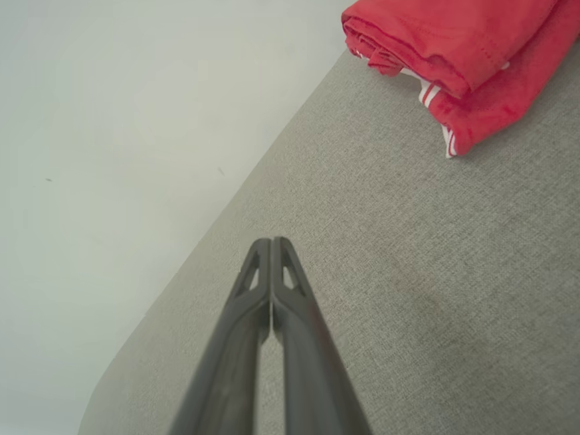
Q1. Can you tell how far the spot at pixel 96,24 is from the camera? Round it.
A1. About 48 cm.

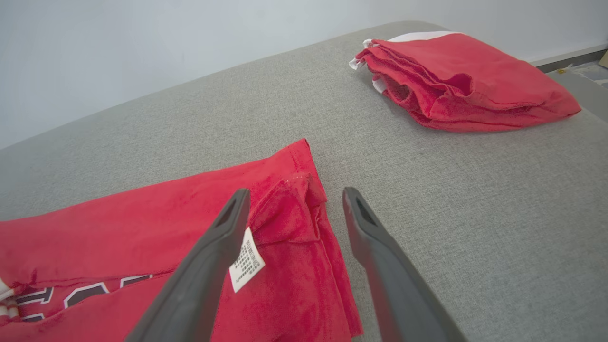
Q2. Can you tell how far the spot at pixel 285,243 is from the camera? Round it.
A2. About 17 cm.

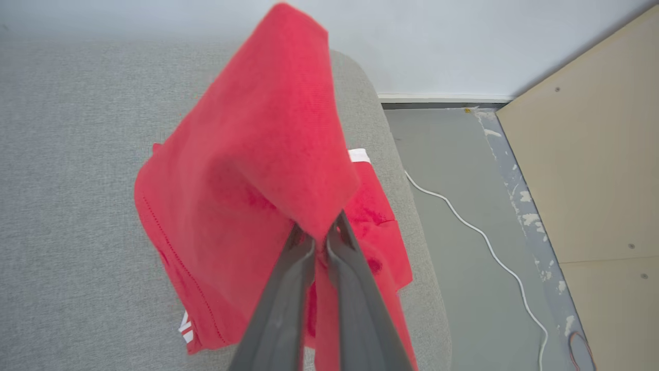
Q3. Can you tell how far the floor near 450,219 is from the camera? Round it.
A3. About 73 cm.

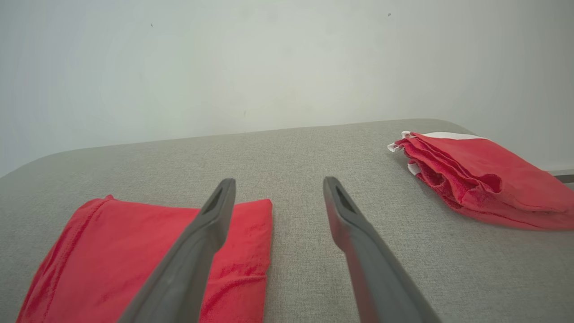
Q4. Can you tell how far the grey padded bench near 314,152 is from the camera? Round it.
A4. About 35 cm.

